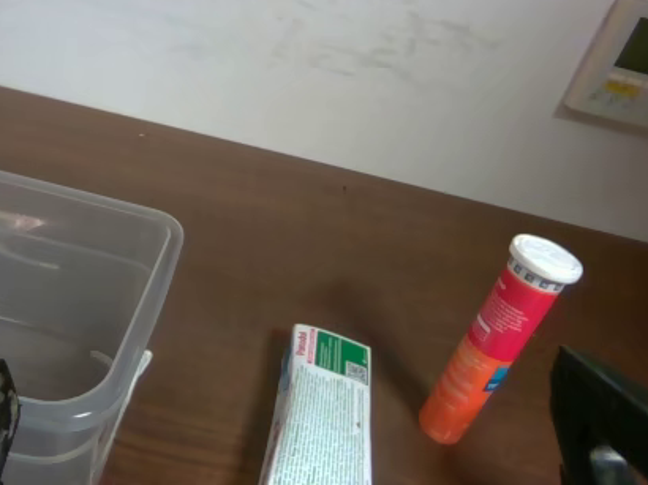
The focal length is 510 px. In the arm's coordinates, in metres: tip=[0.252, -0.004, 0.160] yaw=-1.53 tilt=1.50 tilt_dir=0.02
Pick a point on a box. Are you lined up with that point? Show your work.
Box: pixel (324, 421)
Spot straight below the gripper: below the picture
Error right in the picture ≈ 0.067 m
Error up in the picture ≈ 0.111 m
Picture right, in the arm's axes = (cos(yaw), sin(yaw)) = (cos(-1.53), sin(-1.53)) = (0.041, -0.999)
Picture up, in the arm's axes = (-sin(yaw), cos(yaw)) = (0.999, 0.041)
Move = error right × picture right + error up × picture up = 0.067 × (0.041, -0.999) + 0.111 × (0.999, 0.041) = (0.114, -0.062) m
Target = tip + move = (0.252, -0.004) + (0.114, -0.062) = (0.366, -0.066) m
Distance to move = √(0.114² + (-0.062)²) = 0.130 m
Lined up (within 0.02 m)? 0.130 ≥ 0.02, so no
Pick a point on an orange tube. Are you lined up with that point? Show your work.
Orange tube: pixel (497, 342)
Spot straight below the gripper: below the picture
Error right in the picture ≈ 0.147 m
Error up in the picture ≈ 0.133 m
Picture right, in the arm's axes = (cos(yaw), sin(yaw)) = (cos(-1.53), sin(-1.53)) = (0.041, -0.999)
Picture up, in the arm's axes = (-sin(yaw), cos(yaw)) = (0.999, 0.041)
Move = error right × picture right + error up × picture up = 0.147 × (0.041, -0.999) + 0.133 × (0.999, 0.041) = (0.139, -0.141) m
Target = tip + move = (0.252, -0.004) + (0.139, -0.141) = (0.391, -0.145) m
Distance to move = √(0.139² + (-0.141)²) = 0.198 m
Lined up (within 0.02 m)? 0.198 ≥ 0.02, so no
